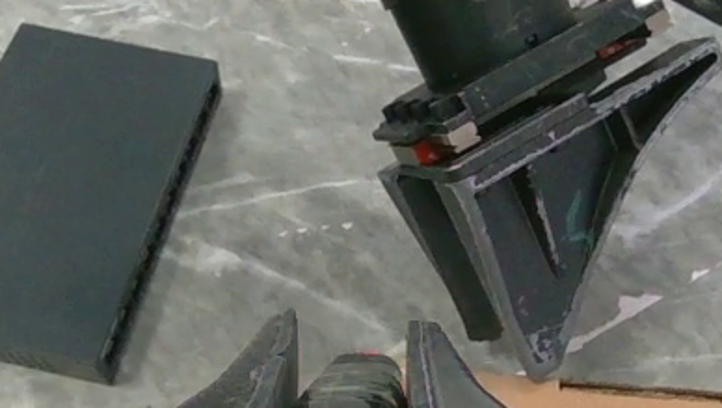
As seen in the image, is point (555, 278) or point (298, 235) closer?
point (555, 278)

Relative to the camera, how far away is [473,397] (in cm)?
10.2

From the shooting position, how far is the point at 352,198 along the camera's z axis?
38.7cm

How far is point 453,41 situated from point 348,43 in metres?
0.179

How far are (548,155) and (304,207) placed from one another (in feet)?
0.504

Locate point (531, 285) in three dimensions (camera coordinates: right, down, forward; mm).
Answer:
(57, 27, 267)

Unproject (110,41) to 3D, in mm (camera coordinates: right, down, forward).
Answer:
(-121, -78, 399)

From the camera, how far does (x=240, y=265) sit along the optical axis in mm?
367

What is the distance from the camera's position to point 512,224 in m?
0.262

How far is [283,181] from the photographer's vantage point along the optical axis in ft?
1.282

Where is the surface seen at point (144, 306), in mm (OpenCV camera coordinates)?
(-94, 45, 356)

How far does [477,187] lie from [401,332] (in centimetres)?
12.2

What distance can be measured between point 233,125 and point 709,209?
0.239 meters

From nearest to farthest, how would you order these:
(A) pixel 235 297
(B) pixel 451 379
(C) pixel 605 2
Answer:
(B) pixel 451 379 < (C) pixel 605 2 < (A) pixel 235 297

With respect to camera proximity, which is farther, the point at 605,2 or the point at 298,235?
the point at 298,235

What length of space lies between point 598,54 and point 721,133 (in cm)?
19.2

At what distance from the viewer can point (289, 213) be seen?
0.382 m

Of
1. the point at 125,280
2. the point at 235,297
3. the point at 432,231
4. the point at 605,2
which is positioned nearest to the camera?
the point at 605,2

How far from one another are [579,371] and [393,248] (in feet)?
0.327

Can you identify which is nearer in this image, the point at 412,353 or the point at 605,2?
the point at 412,353

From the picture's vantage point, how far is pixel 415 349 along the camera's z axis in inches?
4.88

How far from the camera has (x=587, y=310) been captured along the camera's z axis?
36.0 cm

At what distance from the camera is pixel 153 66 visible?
1.289 ft
